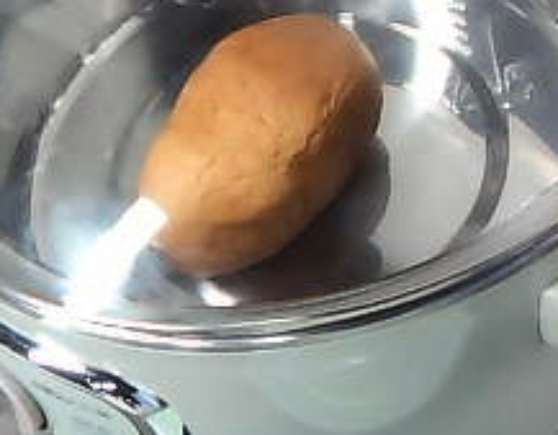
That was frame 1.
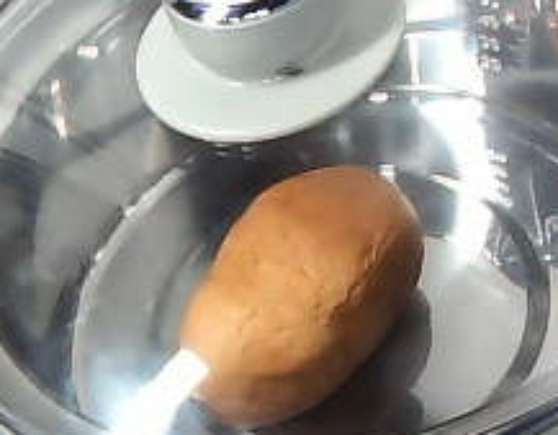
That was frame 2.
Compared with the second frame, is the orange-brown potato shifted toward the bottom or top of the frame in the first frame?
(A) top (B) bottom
A

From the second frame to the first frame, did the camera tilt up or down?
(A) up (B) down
B

